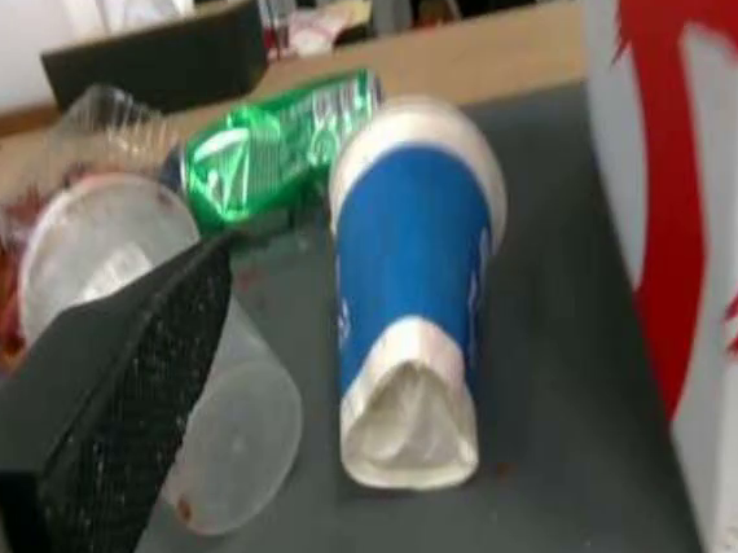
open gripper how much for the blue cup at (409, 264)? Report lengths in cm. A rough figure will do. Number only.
6

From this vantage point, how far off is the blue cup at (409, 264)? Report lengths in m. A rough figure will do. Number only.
0.26

